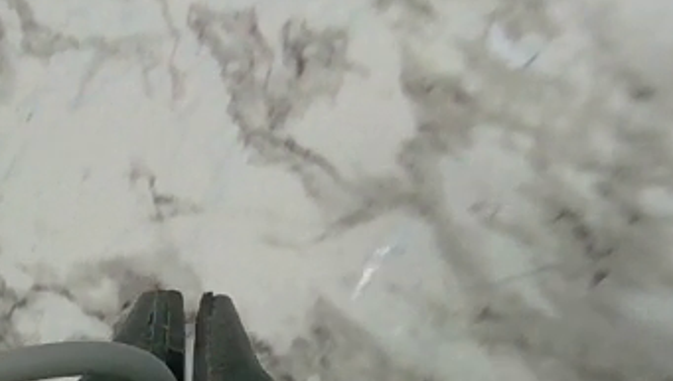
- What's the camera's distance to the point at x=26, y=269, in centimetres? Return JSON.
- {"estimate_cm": 28.5}
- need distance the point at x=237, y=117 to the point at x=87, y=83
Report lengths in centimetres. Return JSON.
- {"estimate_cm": 7.2}
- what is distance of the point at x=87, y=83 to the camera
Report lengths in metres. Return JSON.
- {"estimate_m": 0.302}
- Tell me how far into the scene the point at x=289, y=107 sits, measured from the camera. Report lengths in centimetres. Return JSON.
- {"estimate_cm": 25.6}
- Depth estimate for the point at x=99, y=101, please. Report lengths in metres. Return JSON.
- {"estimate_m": 0.296}
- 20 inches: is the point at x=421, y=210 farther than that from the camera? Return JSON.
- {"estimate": false}
